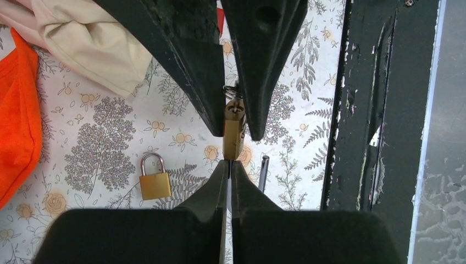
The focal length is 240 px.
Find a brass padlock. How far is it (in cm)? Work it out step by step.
Location: (156, 189)
Edge pixels: (149, 152), (157, 198)
Span in pixels = sqrt((157 - 149)^2 + (198 - 152)^2) = 47 px
Real span: about 5.9 cm
Distance from the camera = focal length * real span / span in pixels = 240 * 5.9 / 47 = 30.1 cm
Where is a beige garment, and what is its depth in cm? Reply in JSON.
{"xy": [67, 26], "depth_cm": 23.4}
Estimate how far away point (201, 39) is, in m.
0.112
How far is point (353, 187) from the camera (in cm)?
31.8
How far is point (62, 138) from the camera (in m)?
0.302
